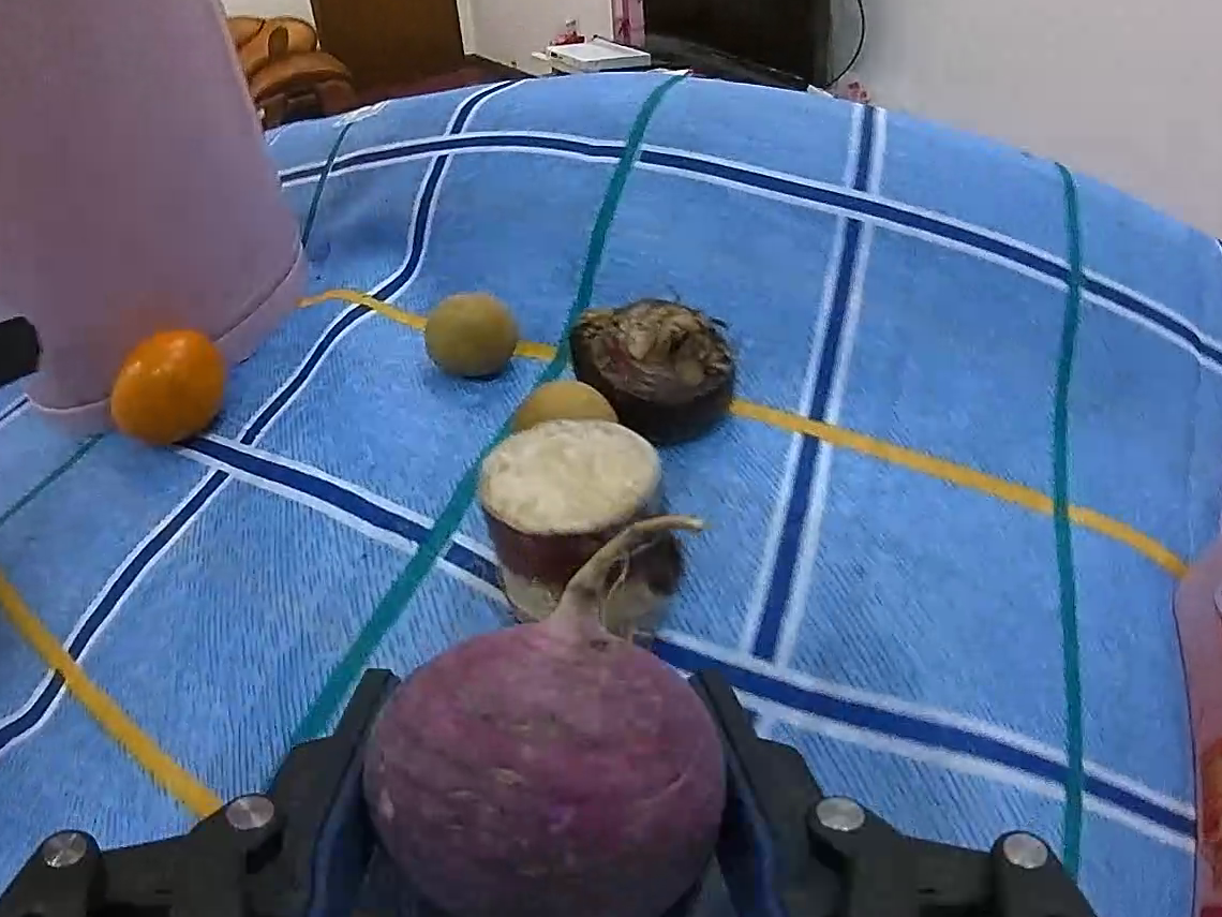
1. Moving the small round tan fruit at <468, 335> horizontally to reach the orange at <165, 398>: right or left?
left
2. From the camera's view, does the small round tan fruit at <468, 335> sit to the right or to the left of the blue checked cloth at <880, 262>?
left
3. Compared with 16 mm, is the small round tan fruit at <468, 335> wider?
yes
